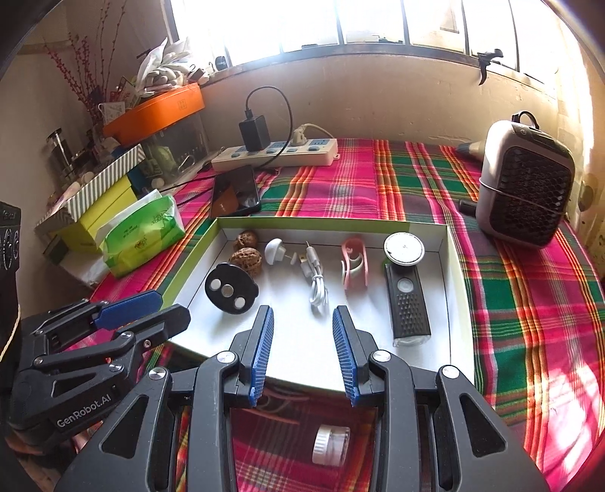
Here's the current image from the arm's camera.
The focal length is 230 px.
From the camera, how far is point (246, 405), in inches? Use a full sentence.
The distance between the lens and point (246, 405) is 2.6 inches.

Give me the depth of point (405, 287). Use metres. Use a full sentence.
Seen from the camera, point (405, 287) lies at a depth of 0.158 metres.

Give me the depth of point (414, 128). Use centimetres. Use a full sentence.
Looking through the camera, point (414, 128) is about 41.1 centimetres away.

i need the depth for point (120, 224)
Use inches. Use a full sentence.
The depth of point (120, 224) is 10.1 inches.

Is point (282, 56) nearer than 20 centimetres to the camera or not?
Nope.

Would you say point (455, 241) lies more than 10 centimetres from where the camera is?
Yep.

